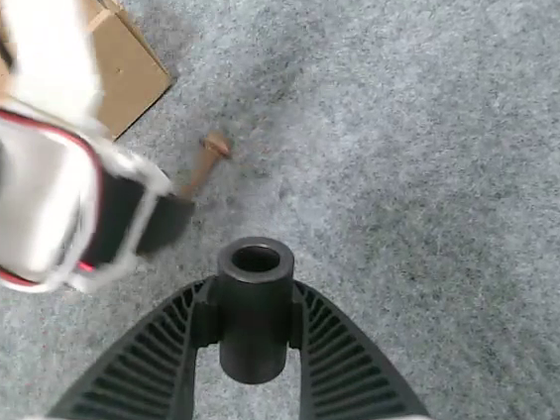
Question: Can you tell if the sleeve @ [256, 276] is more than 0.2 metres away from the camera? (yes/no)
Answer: no

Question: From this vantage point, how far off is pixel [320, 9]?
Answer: The camera is 29.5 centimetres from pixel [320, 9].

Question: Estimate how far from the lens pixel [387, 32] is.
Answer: 27.1 centimetres.

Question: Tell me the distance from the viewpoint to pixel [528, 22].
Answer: Somewhere near 24.5 centimetres.

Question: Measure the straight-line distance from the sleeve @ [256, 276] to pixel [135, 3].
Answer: Close to 32.9 centimetres.

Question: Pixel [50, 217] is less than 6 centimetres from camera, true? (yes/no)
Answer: no

